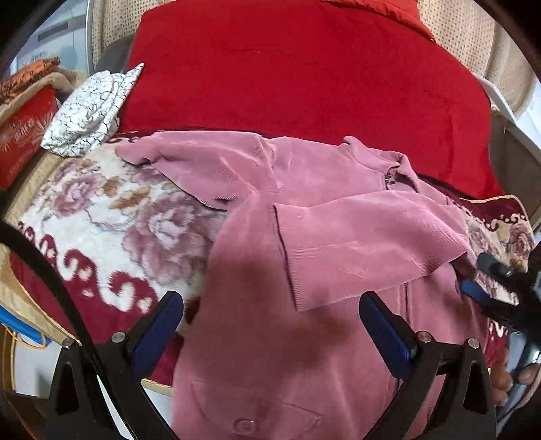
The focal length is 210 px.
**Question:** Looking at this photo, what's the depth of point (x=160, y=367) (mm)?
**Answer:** 155 millimeters

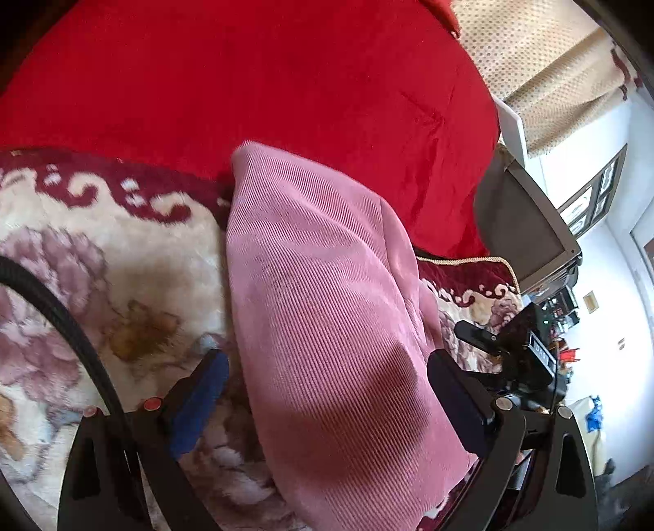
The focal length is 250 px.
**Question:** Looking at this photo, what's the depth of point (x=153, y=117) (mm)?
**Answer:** 199 millimeters

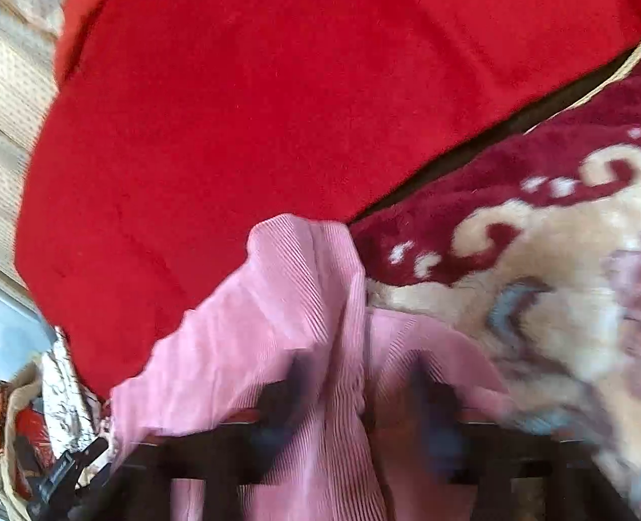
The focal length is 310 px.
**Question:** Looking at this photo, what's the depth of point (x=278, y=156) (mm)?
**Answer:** 287 millimeters

